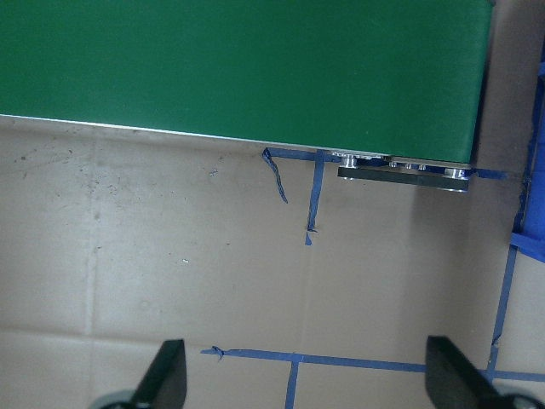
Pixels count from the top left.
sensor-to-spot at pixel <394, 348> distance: 473 mm
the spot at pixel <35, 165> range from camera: 441 mm
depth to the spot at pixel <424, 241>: 459 mm
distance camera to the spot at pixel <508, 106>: 442 mm
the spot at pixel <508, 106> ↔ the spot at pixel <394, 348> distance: 307 mm
